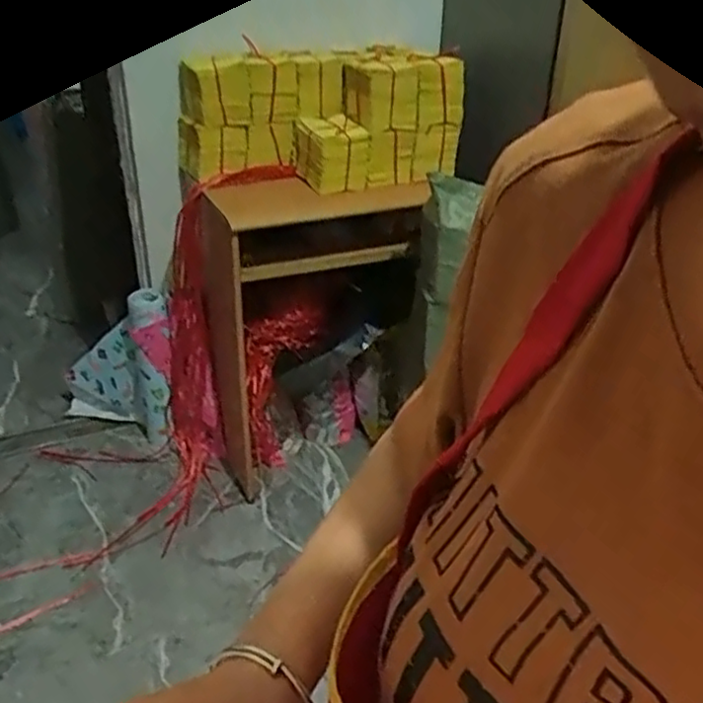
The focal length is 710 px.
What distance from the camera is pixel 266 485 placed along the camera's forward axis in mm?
2015

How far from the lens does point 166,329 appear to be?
2.068 m

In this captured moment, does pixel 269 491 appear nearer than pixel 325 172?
No

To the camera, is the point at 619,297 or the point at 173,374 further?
the point at 173,374

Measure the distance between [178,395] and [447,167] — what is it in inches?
40.69

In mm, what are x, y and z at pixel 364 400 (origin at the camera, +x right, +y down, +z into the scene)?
(42, 153, 2212)

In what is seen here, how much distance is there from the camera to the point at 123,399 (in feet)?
7.638

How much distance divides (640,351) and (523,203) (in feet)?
0.295

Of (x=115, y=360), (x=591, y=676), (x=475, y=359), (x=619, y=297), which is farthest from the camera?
(x=115, y=360)

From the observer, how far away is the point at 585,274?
20.3cm

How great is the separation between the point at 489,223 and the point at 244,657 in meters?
0.208

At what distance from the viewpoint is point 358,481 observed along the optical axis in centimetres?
39.7

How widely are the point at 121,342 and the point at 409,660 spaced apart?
2114mm

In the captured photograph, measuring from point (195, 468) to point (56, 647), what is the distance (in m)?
0.663

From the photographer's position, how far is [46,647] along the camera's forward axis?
5.064 ft

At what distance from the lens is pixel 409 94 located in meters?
1.735

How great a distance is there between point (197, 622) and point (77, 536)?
1.424 ft

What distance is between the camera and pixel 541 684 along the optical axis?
0.169m

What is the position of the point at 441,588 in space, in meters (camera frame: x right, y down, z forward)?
(0.026, 0.069, 0.204)

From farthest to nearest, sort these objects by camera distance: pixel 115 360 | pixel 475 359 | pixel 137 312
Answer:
pixel 115 360
pixel 137 312
pixel 475 359

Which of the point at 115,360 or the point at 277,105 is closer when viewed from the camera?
the point at 277,105

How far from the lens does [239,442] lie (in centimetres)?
206.9

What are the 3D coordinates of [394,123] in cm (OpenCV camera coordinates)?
(10.7, -56.7, 176.2)
